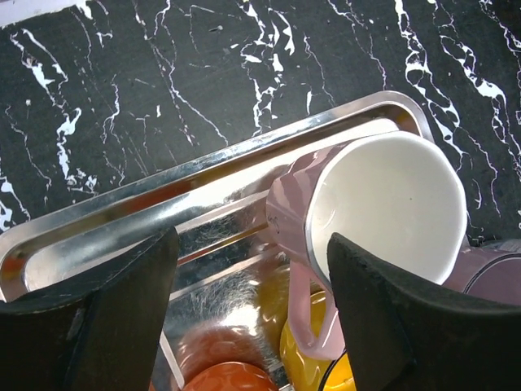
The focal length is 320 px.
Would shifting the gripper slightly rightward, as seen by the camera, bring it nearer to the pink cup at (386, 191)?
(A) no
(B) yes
B
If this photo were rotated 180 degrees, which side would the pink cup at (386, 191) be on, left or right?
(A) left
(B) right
A
